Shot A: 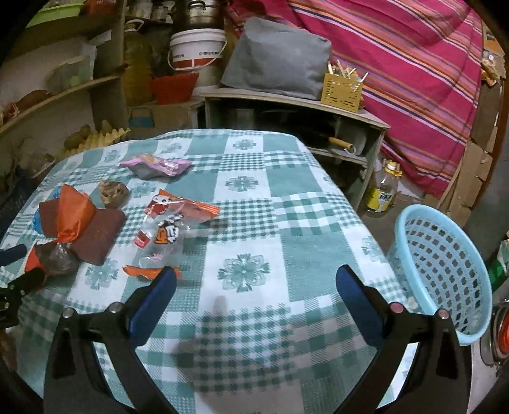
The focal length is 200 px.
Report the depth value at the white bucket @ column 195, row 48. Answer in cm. 67.5 cm.
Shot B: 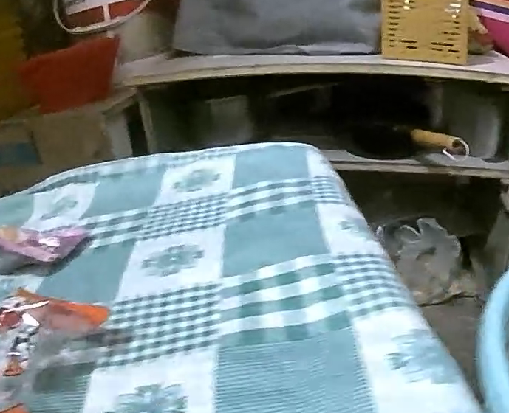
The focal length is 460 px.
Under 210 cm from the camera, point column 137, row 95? Yep.
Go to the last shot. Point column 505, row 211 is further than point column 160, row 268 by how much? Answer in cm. 46.4 cm.
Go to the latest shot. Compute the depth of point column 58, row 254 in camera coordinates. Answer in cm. 37.3 cm.
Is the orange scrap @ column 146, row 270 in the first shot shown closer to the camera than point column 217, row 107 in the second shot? Yep.
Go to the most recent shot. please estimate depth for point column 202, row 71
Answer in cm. 80.8 cm.
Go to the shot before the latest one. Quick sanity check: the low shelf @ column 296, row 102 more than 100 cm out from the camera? Nope.
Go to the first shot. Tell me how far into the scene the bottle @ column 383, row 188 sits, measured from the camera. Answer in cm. 93.7 cm.
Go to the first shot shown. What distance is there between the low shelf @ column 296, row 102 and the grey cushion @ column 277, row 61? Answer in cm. 21.8 cm.
